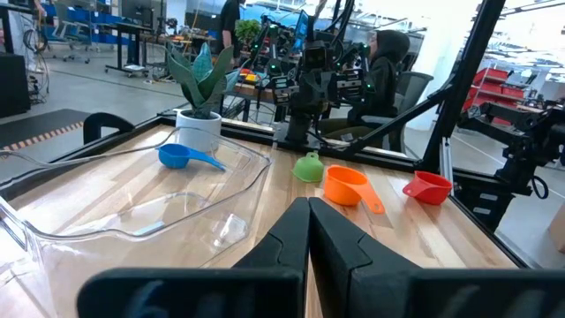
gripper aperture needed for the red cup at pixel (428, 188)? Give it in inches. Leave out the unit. 3.2
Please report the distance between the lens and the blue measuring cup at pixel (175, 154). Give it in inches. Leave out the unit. 22.0
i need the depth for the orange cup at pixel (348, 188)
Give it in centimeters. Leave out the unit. 51.3
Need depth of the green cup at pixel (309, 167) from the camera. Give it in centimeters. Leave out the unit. 60.6
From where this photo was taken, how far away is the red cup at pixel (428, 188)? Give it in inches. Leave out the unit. 23.0
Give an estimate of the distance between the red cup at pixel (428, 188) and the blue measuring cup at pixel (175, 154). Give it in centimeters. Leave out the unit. 51.4
